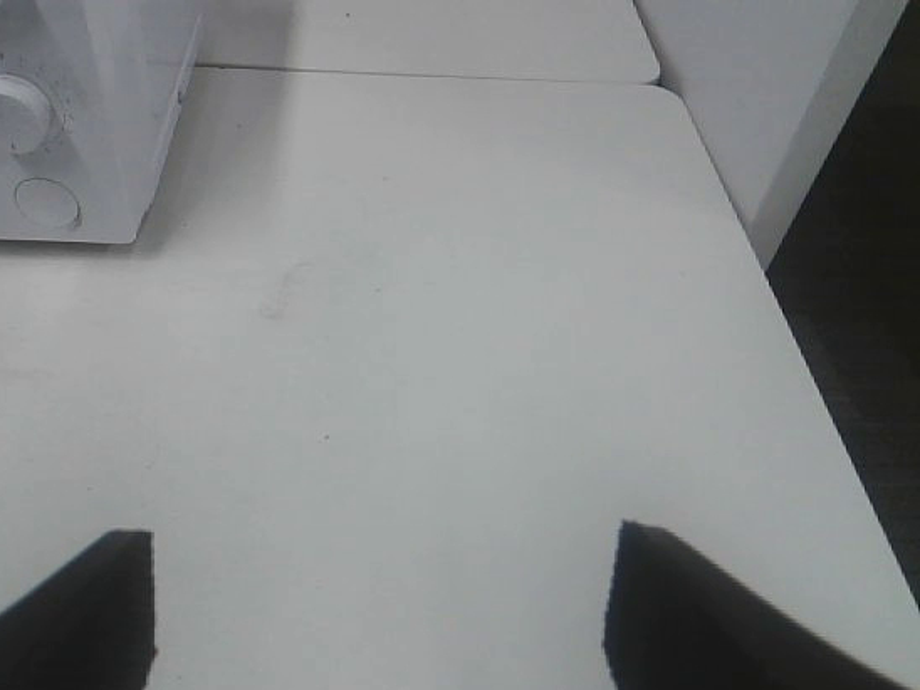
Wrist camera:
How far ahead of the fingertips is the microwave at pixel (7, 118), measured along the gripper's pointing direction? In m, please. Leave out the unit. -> 0.351
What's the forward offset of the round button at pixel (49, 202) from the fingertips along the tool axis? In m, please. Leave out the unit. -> 0.395
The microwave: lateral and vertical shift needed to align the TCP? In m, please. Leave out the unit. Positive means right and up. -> [-0.184, 0.038]
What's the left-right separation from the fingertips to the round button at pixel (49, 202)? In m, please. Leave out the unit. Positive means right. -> -0.185
